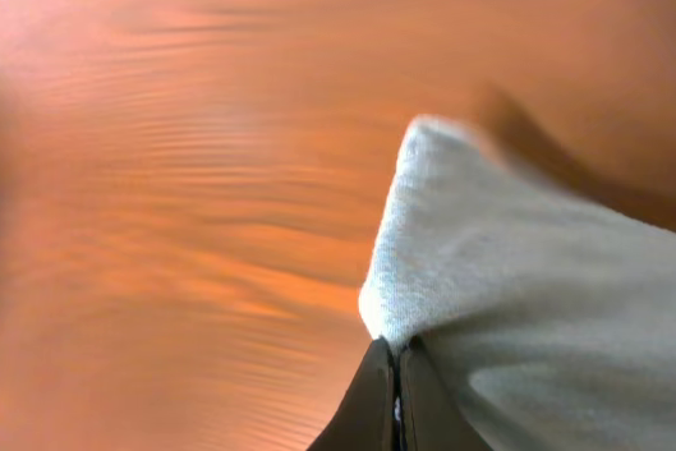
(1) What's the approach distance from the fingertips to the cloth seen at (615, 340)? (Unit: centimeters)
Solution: Approx. 4.9 cm
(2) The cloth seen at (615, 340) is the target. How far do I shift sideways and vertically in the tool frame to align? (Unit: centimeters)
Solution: 8.2 cm to the right and 3.3 cm down
